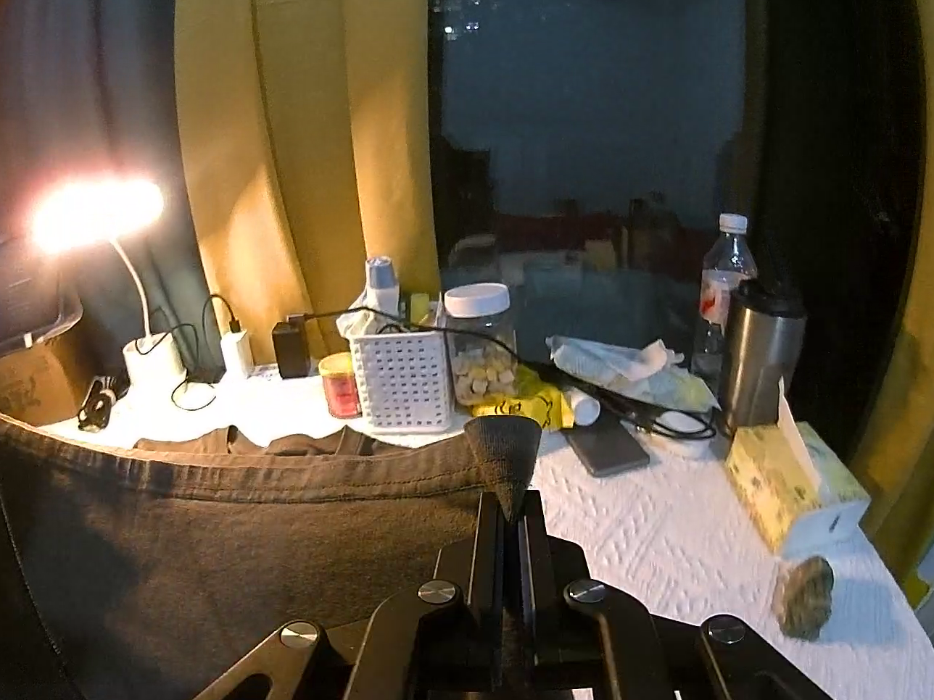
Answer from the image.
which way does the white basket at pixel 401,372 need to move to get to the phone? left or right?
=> right
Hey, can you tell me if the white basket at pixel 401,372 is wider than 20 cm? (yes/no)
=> No.
